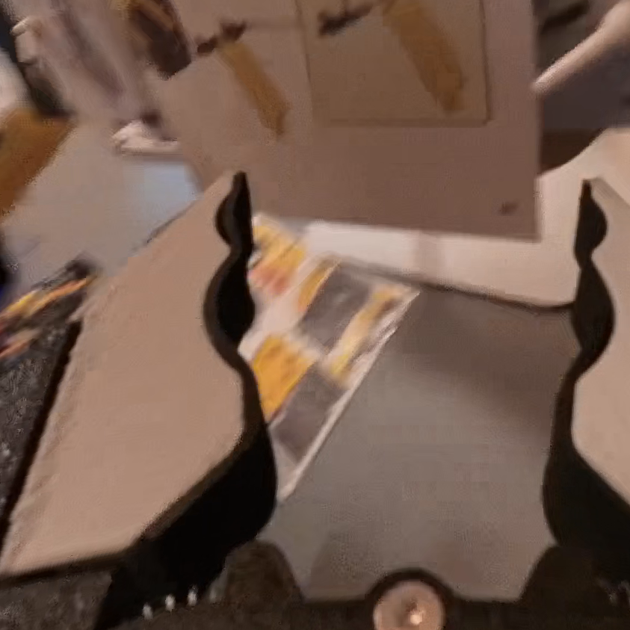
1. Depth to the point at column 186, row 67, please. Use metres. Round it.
0.19
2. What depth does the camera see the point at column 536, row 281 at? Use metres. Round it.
0.28
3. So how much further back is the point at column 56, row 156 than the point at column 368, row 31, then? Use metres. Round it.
0.74
